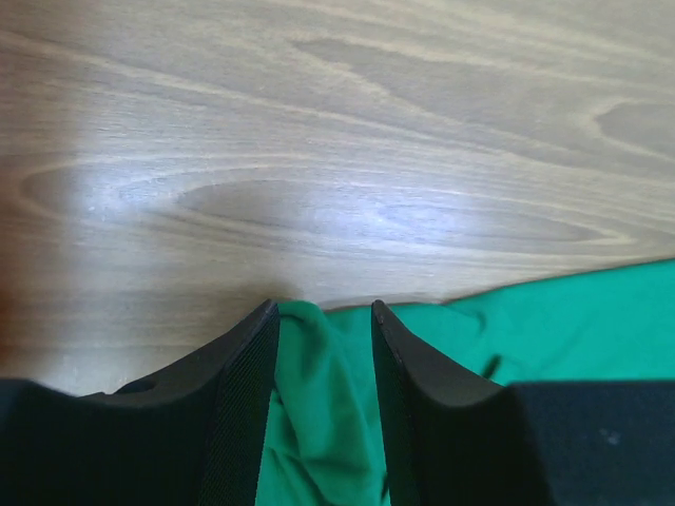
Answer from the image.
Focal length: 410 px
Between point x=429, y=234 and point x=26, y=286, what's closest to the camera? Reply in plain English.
Point x=26, y=286, by the look of it.
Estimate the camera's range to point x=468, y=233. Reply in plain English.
Looks like 228 mm.
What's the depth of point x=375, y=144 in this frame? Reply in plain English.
Looks like 206 mm.
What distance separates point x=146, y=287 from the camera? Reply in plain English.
About 177 mm from the camera.
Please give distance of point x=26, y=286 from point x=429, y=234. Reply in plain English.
roughly 183 mm
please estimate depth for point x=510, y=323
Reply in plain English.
About 234 mm.
